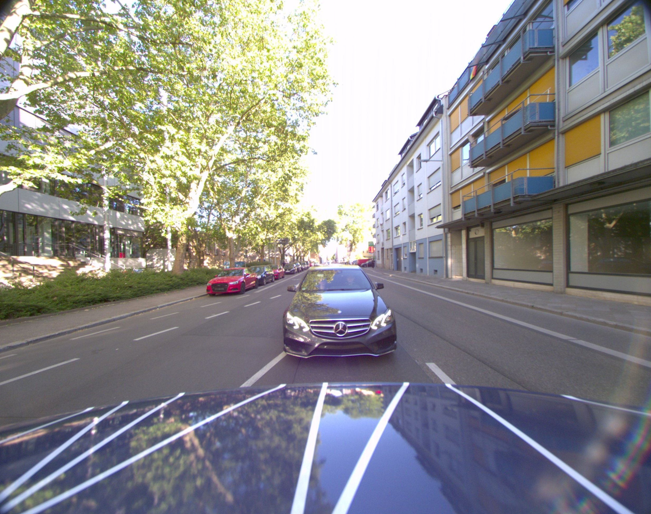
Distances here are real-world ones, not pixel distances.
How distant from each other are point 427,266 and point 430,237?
2593 millimetres

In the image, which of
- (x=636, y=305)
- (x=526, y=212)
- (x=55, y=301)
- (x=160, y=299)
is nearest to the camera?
(x=636, y=305)

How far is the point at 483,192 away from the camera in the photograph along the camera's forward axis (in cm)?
1352

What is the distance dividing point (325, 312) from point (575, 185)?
9.16m

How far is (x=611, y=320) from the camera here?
19.4 feet

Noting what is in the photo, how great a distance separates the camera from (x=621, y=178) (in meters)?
6.32

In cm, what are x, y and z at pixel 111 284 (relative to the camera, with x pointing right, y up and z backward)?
(-963, -124, -1077)

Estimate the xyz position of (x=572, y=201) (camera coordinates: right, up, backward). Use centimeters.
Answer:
(867, 195, -844)

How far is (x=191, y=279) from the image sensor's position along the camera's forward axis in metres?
15.1

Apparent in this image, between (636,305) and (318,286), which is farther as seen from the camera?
(636,305)

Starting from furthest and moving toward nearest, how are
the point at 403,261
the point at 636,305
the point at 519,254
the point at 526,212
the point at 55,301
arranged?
the point at 403,261
the point at 519,254
the point at 526,212
the point at 55,301
the point at 636,305

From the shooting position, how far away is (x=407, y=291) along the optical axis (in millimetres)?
12624

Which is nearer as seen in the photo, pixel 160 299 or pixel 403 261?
pixel 160 299

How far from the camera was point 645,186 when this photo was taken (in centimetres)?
654

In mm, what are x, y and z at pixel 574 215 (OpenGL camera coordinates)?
(8875, 1477, -8524)

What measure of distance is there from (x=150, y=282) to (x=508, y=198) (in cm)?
1710

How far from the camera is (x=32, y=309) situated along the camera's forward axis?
6.99 metres

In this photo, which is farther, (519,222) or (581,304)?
(519,222)

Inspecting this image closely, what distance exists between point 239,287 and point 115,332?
231 inches

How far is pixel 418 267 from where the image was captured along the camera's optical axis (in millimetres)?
23386

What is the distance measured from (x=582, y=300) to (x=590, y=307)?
124 cm

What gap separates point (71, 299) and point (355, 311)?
410 inches

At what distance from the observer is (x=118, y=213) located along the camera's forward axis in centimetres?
2468
